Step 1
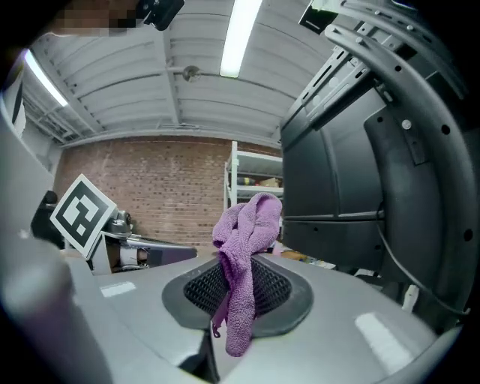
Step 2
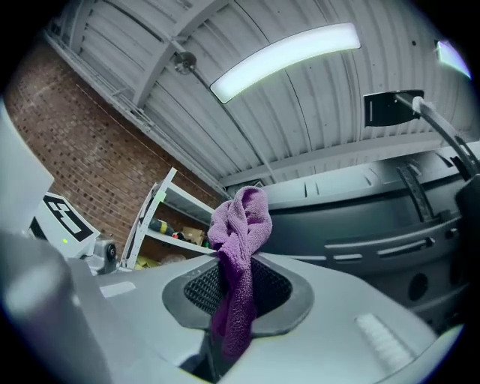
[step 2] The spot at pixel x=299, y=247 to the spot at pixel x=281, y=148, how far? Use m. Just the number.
1.54
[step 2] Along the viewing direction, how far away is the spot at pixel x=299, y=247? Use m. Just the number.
0.20
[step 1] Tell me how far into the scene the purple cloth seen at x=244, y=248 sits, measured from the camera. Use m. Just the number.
0.09
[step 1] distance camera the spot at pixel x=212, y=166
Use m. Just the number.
1.84
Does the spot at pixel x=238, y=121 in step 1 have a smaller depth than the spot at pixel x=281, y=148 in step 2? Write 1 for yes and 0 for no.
0
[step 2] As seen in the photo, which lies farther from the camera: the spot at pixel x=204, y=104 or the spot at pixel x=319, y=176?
spot at pixel x=204, y=104
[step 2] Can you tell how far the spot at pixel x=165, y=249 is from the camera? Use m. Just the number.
1.25
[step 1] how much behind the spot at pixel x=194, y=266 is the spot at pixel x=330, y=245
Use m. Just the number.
0.15
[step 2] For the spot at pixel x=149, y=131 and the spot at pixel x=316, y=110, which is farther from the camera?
spot at pixel x=149, y=131
